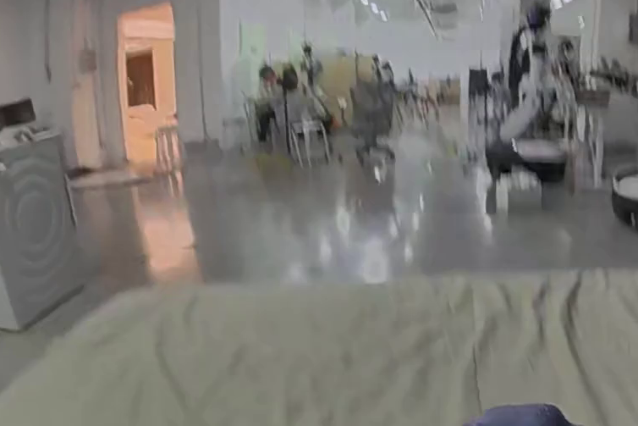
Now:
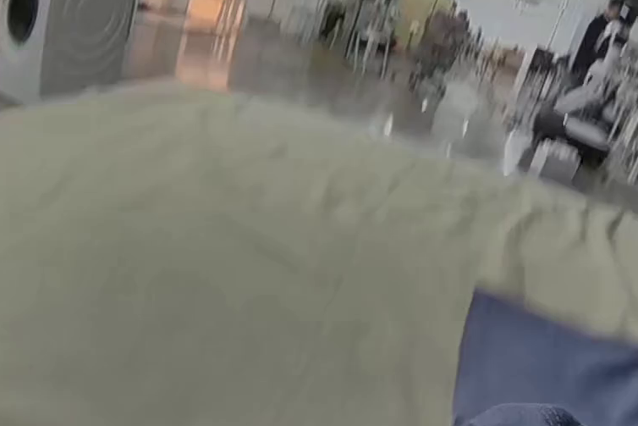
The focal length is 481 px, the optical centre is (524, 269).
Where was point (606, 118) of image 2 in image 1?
[556, 121]
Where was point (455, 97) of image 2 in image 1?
[408, 152]
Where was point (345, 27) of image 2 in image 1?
[279, 124]
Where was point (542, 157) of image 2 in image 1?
[504, 193]
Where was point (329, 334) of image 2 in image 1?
out of view
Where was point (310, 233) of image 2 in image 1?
out of view
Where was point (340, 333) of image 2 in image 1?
out of view
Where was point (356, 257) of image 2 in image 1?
out of view
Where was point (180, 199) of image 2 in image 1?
out of view
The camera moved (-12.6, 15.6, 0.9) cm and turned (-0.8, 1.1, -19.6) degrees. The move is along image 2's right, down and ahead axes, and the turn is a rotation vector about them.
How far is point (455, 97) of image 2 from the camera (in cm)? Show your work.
Same point in image 1: (408, 152)
Lens distortion: too large to triangulate
Estimated depth ≈ 540.0 cm
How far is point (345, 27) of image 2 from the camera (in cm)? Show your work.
Same point in image 1: (279, 124)
Lens distortion: too large to triangulate
Estimated depth ≈ 550.5 cm
